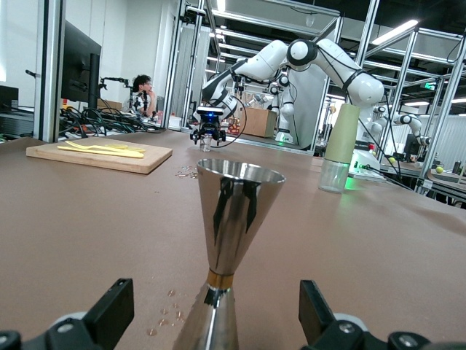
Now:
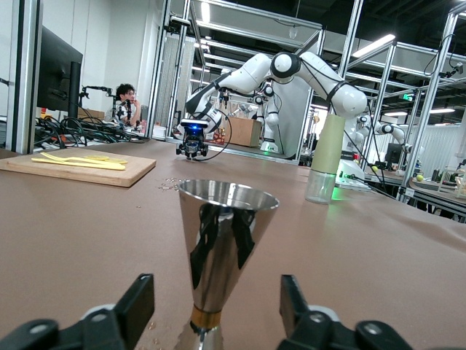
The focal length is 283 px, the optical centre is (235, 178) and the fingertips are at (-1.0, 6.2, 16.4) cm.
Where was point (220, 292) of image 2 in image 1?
[232, 256]
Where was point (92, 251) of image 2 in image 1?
[115, 230]
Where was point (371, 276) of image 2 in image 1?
[380, 261]
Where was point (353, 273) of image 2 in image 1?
[362, 257]
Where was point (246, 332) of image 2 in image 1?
[257, 302]
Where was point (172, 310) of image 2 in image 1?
[189, 281]
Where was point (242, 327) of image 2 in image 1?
[254, 298]
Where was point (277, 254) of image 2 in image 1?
[288, 238]
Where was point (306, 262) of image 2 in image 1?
[317, 247]
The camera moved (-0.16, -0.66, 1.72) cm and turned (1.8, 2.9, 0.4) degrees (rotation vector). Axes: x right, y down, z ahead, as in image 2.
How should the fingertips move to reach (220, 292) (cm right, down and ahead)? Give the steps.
In image 1: (232, 256)
Lens distortion: small
With the camera's turn undone = (232, 256) rotated by (-1.8, -2.9, -0.4) degrees = (218, 266)
Disparity in y = 266 - 292 = -26 px
Pixels from centre = 266 - 178 = 88 px
Depth = (focal length × move down - pixels from centre × move ahead) / disparity = (283 × (-0.66) - 88 × 1.72) / (-26) = (-186.78 - 151.36) / (-26) = -338.14 / (-26) = 13.0 cm
Right of the camera = (x - centre x) × depth / focal length = (220 - 235) × 13.0 / 283 = -0.7 cm
Down from the camera = (y - centre y) × depth / focal length = (292 - 178) × 13.0 / 283 = 5.2 cm
From the fingertips = (right, down, depth) - fingertips = (-0.7, 5.2, 13.0) - (-1.0, 6.2, 16.4) = (0.3, -1.0, -3.4) cm
Would the fingertips close on that exact spot? maybe
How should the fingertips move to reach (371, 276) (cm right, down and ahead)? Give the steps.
In image 1: (380, 261)
Lens distortion: small
With the camera's turn undone = (380, 261) rotated by (-1.8, -2.9, -0.4) degrees = (364, 268)
Disparity in y = 268 - 276 = -8 px, too small to triangulate
Estimated depth ≈ 34.2 cm
Right of the camera ≈ 16.6 cm
Down from the camera ≈ 12.0 cm
From the fingertips = (right, down, depth) - fingertips = (16.6, 12.0, 34.2) - (-1.0, 6.2, 16.4) = (17.6, 5.8, 17.8) cm
Would the fingertips close on that exact spot? no
